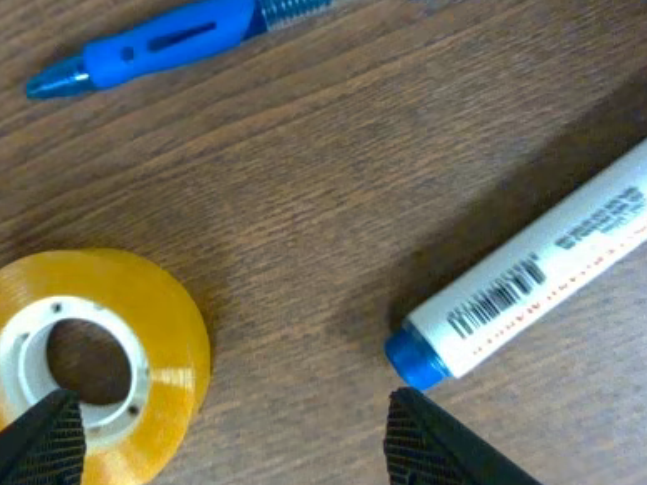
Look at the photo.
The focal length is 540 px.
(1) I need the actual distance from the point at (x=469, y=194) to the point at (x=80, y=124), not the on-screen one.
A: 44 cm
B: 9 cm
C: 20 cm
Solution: B
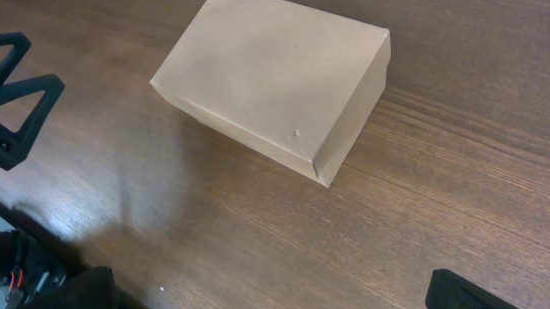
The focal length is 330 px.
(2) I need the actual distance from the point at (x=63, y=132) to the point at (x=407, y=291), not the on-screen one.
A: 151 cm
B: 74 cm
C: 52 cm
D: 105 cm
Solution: C
